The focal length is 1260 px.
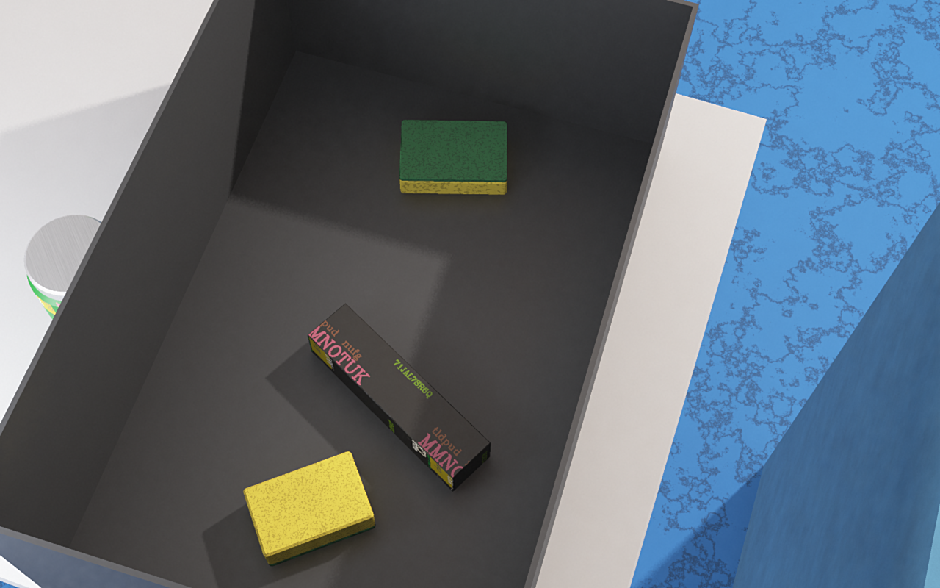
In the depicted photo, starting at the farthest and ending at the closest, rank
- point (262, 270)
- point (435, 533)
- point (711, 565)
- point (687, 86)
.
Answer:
point (687, 86) > point (711, 565) > point (262, 270) > point (435, 533)

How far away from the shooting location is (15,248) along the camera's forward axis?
48.38 inches

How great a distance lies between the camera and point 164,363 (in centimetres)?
117.3

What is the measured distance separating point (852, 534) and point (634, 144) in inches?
17.55

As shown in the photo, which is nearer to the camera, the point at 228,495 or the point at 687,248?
the point at 228,495

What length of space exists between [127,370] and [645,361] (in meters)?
0.470

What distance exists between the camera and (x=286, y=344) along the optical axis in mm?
1182

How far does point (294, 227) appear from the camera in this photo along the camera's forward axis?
123.8 cm

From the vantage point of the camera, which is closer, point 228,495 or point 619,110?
point 228,495

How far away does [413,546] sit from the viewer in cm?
109.8

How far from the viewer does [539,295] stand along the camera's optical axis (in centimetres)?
120.7

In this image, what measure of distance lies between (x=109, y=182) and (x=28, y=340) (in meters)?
0.181

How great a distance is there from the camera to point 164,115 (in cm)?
104.1

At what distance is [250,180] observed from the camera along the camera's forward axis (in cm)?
126.1

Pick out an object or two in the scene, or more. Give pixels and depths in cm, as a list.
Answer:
- box [399,397]: 111.8 cm

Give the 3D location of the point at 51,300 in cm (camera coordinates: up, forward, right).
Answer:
(-0.6, 105.7, -35.0)

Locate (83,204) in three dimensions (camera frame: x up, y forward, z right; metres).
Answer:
(0.088, 1.251, -0.382)

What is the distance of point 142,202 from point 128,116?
28.4 cm
